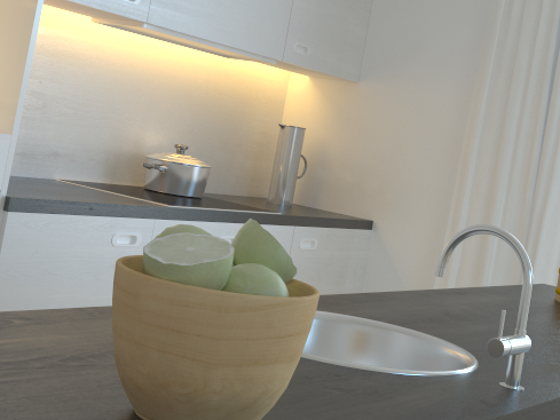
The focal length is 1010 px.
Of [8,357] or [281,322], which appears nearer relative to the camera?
[281,322]

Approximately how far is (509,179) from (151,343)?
3.29m

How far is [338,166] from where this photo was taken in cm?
463

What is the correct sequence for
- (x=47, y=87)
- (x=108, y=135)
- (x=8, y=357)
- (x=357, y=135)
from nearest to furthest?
1. (x=8, y=357)
2. (x=47, y=87)
3. (x=108, y=135)
4. (x=357, y=135)

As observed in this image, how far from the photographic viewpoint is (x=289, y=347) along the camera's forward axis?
3.23ft

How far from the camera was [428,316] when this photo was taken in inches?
77.6

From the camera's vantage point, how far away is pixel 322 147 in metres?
4.69

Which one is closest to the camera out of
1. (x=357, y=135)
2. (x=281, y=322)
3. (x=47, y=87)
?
(x=281, y=322)

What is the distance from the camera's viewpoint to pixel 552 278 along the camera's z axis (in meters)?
3.91

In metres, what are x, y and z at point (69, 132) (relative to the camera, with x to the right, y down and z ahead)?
(-0.78, -0.29, 3.79)

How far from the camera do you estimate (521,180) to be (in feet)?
13.3

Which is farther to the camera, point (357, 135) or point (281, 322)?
point (357, 135)

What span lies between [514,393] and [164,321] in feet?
2.11

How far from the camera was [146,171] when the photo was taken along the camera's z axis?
4.00 m

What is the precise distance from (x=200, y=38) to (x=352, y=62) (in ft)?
3.38

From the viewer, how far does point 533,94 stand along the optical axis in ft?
13.2

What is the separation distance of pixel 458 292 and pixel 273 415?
1399 mm

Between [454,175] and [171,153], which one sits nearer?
[171,153]

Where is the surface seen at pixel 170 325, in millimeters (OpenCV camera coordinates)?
(-99, 103, 947)

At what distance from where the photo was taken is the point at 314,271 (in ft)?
13.8

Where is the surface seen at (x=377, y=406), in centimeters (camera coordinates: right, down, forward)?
(11, 23, 121)

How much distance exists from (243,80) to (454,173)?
1.03 m

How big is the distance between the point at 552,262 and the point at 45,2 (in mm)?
2110
